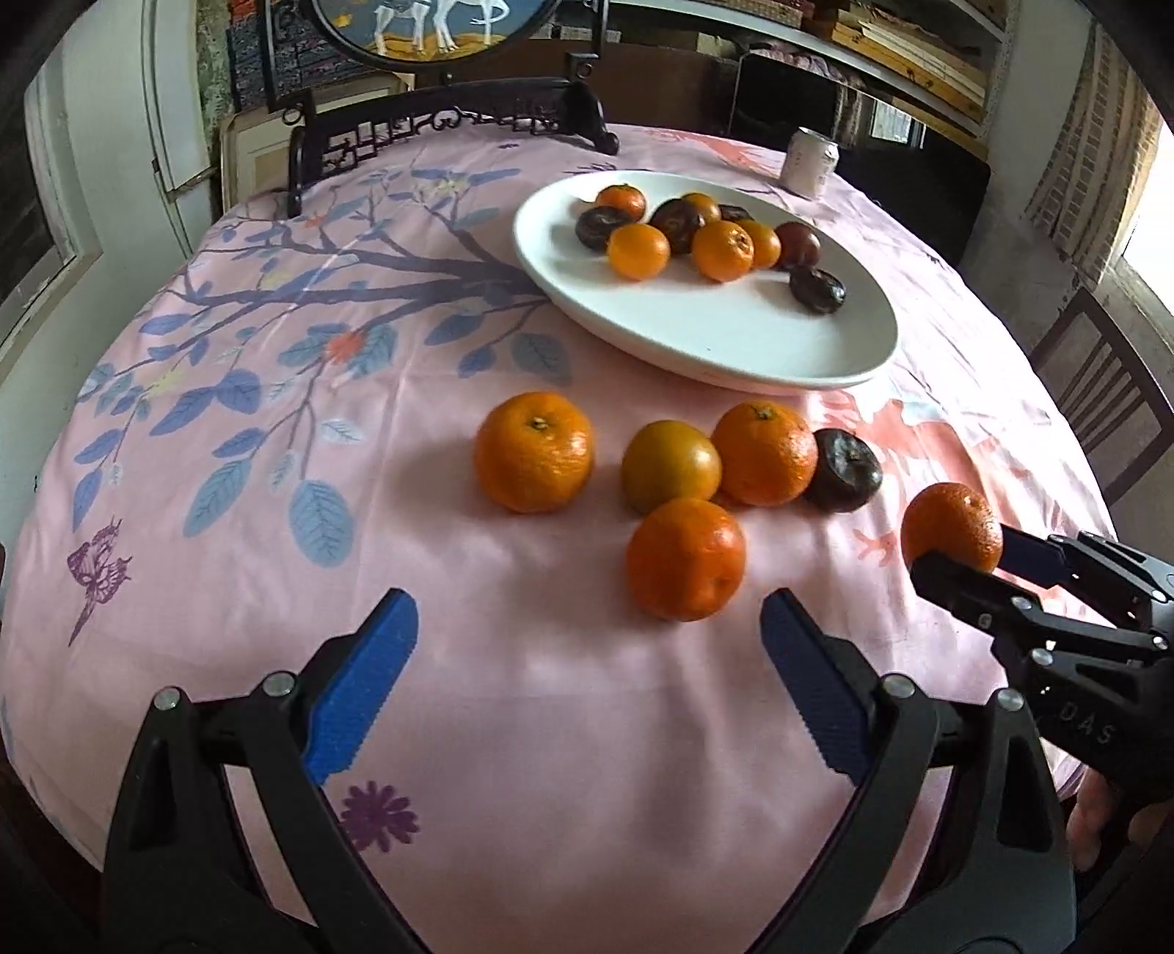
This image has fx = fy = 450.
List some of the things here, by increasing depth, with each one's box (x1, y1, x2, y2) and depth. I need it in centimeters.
1. dark purple fruit: [804, 429, 883, 513], 17.1 cm
2. white plate: [514, 170, 898, 393], 24.1 cm
3. dark purple fruit: [790, 266, 847, 314], 25.3 cm
4. dark purple fruit: [575, 206, 635, 252], 26.2 cm
5. dark purple fruit: [649, 198, 705, 256], 26.4 cm
6. white can: [779, 128, 839, 200], 40.3 cm

